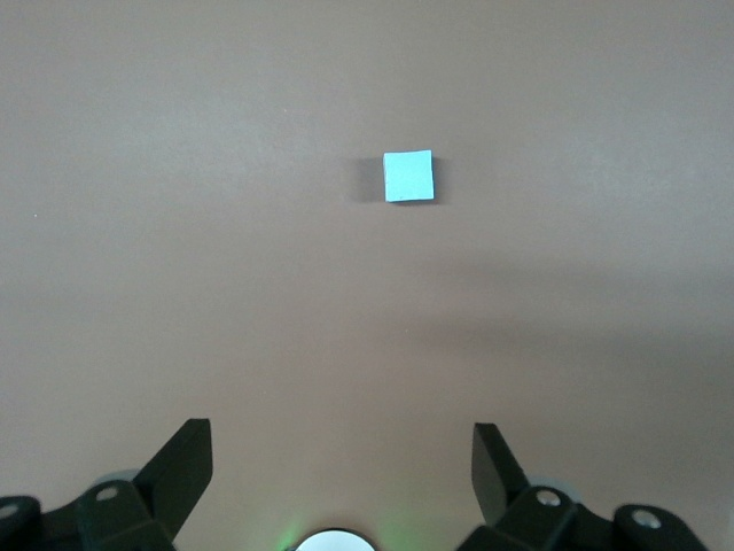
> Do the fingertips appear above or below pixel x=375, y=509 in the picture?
above
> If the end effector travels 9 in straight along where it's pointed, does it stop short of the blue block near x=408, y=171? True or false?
true
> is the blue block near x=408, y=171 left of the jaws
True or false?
false
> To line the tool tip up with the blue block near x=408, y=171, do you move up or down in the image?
up
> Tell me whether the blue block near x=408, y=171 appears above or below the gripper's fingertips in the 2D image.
above
